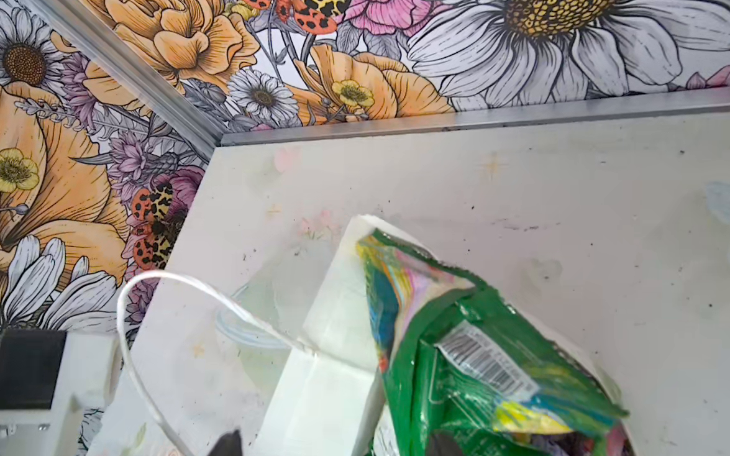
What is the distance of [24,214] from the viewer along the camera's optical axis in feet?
1.841

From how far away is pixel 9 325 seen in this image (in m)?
0.555

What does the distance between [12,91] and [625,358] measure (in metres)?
0.784

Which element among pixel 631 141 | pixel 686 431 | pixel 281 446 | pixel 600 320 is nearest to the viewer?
pixel 281 446

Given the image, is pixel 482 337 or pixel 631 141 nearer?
pixel 482 337

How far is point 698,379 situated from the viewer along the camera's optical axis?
35.4 cm

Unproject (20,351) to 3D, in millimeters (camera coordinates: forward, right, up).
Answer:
(165, -145, -48)

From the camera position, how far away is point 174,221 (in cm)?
77.9

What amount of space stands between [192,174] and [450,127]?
20.41 inches

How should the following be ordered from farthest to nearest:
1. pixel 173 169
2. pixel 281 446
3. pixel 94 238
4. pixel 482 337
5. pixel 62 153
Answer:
pixel 173 169 → pixel 94 238 → pixel 62 153 → pixel 281 446 → pixel 482 337

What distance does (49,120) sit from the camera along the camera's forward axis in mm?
581

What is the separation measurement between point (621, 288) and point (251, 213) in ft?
1.624

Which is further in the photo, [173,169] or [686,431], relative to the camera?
[173,169]

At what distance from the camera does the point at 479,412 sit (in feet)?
0.547

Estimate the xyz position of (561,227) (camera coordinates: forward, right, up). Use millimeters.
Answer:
(445, 198, 1)

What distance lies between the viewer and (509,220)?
0.472m

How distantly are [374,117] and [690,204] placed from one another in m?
0.397

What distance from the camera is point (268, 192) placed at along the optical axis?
66.1 cm

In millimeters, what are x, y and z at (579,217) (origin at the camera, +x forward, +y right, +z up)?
(442, 215, 10)

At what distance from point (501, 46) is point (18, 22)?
0.644 meters

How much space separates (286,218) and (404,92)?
0.240 m

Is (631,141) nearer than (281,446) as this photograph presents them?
No

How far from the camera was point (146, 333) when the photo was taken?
653mm
